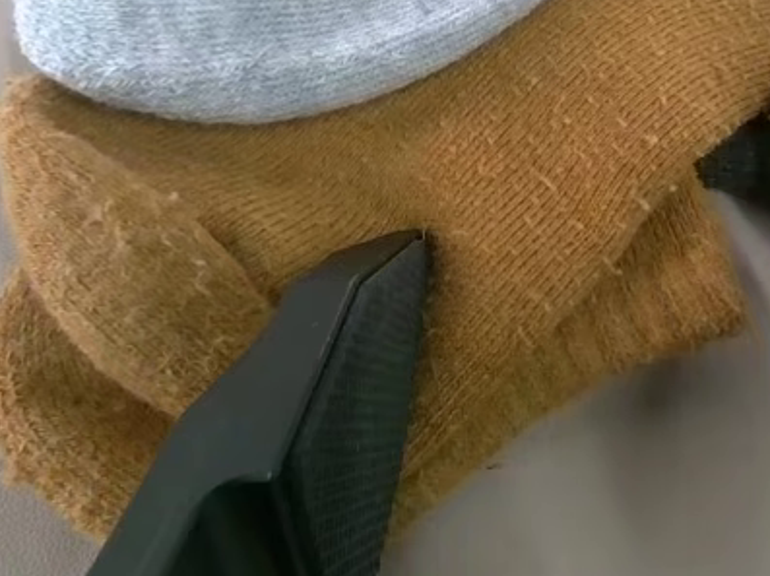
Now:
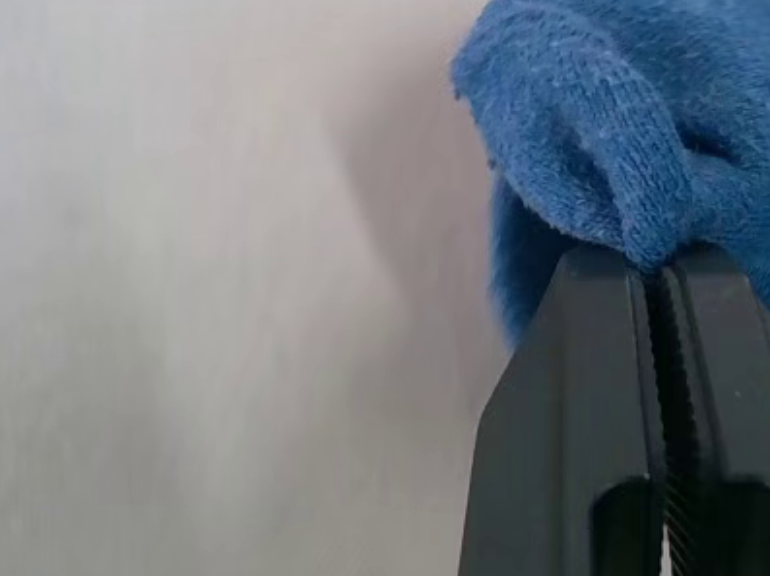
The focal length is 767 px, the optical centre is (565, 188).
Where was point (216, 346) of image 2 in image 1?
out of view
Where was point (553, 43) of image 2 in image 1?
moved
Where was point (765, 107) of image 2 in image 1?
moved
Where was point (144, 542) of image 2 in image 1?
out of view
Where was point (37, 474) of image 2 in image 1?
out of view
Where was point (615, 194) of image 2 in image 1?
moved
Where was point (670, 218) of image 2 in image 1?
moved
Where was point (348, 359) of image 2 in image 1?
out of view
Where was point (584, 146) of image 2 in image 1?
moved
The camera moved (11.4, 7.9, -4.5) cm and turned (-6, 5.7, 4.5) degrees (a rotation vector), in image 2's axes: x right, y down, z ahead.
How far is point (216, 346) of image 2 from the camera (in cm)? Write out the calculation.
In image 1: out of view, so can't triangulate
Depth ≈ 11.5 cm
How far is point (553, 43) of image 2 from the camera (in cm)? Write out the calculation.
In image 1: it moved, so can't triangulate
Depth ≈ 9.5 cm
